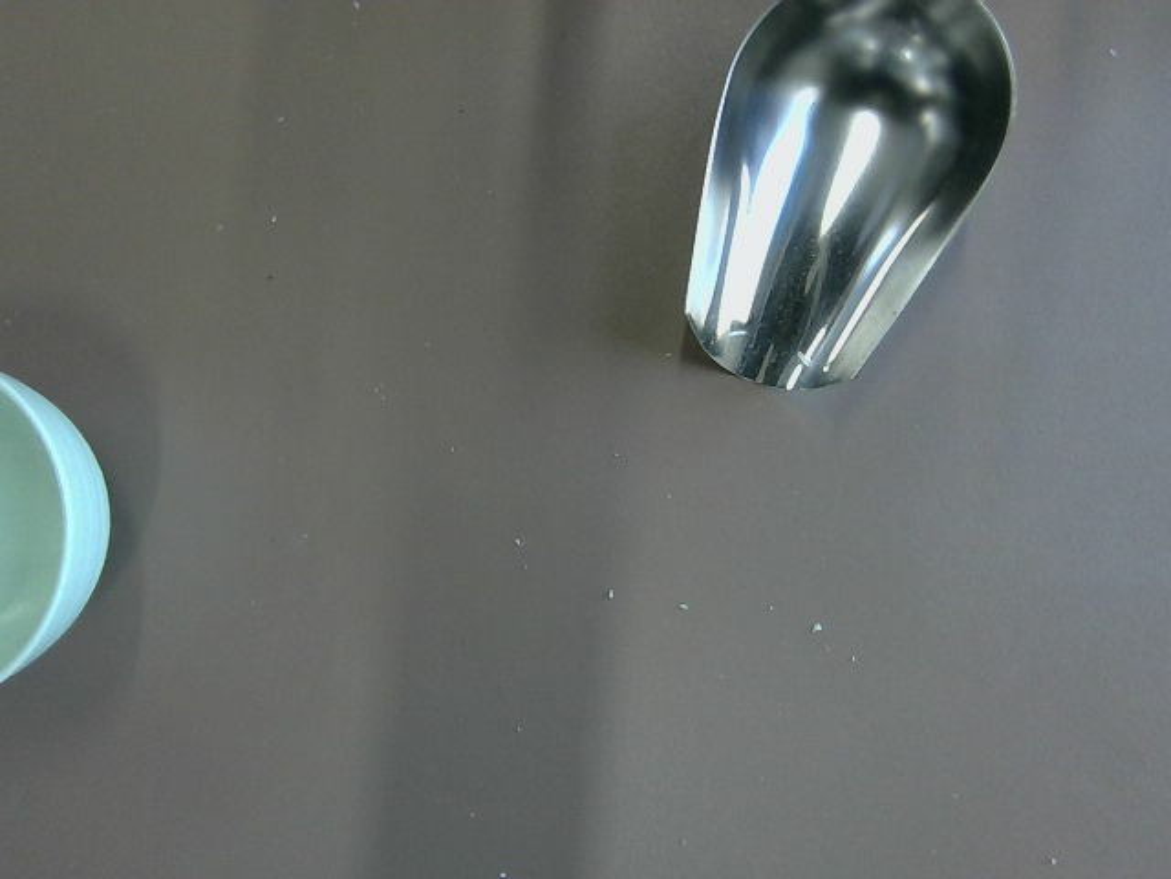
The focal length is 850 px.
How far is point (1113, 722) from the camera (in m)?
0.31
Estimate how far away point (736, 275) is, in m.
0.31
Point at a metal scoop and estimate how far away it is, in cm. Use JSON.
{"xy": [868, 108], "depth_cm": 30.5}
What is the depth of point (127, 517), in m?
0.36
